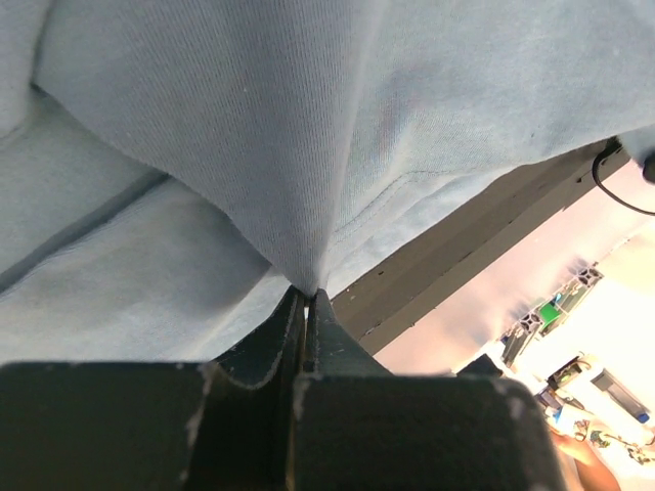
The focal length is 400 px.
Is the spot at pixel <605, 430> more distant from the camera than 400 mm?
yes

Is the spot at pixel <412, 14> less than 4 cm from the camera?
no

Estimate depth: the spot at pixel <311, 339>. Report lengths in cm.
It's 9.6 cm away.

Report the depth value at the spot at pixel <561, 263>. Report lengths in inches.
Estimated at 18.5 in.

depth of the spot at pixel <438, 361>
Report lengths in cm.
Its depth is about 48.9 cm.

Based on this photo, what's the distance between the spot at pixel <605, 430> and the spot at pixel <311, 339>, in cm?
Estimated: 98.0 cm.

